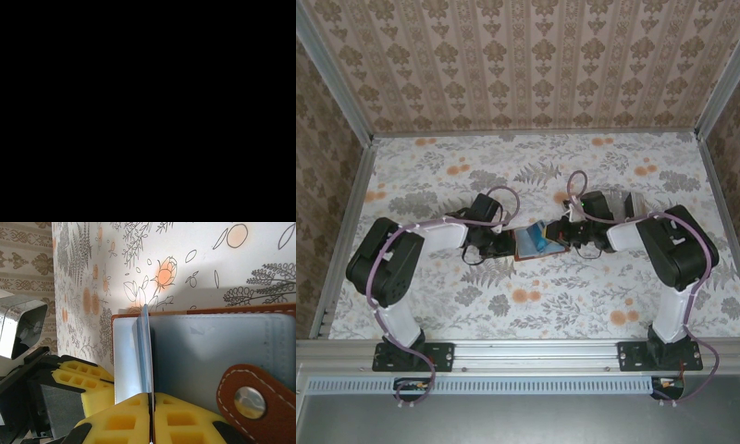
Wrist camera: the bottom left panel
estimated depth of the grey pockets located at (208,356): 7.9 centimeters.
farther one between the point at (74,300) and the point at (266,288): The point at (74,300).
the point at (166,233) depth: 11.0 centimeters.
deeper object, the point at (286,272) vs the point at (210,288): The point at (210,288).
